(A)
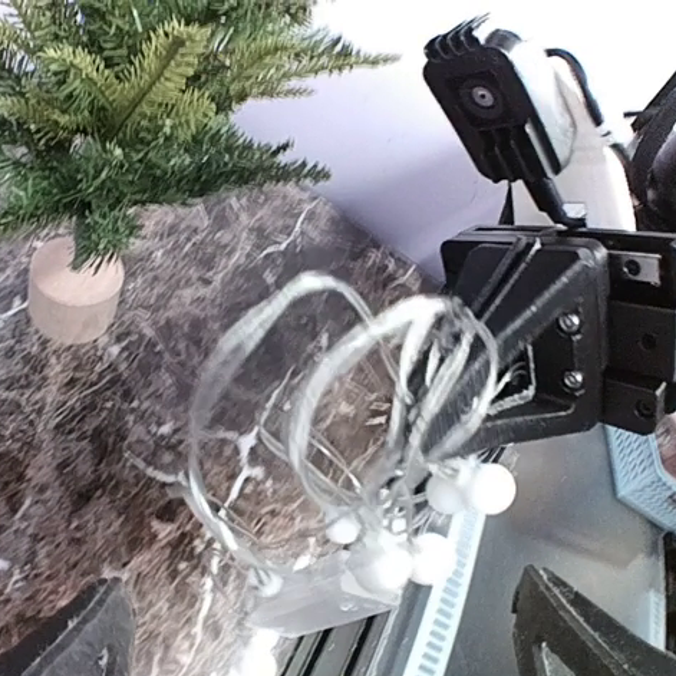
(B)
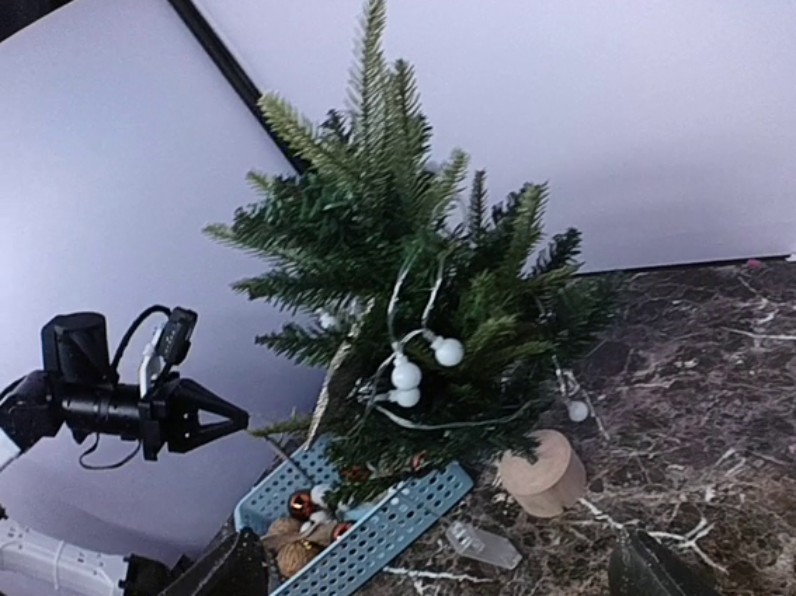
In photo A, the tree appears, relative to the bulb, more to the left.
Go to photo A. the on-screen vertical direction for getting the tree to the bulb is down
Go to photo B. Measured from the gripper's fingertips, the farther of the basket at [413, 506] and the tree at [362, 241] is the basket.
